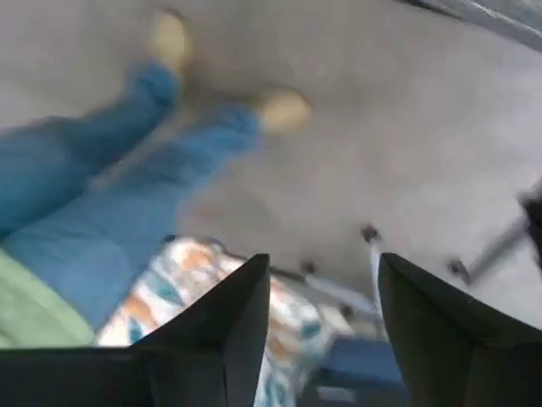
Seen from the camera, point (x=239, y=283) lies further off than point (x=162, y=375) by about 46 millimeters.
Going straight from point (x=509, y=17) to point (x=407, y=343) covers 134 millimeters.
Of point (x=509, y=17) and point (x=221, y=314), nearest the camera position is point (x=221, y=314).
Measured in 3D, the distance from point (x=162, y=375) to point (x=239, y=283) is 46 millimeters.
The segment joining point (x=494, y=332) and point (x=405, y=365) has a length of 30 millimeters.
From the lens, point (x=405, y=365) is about 82 millimeters away.
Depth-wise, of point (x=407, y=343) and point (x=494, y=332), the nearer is point (x=494, y=332).
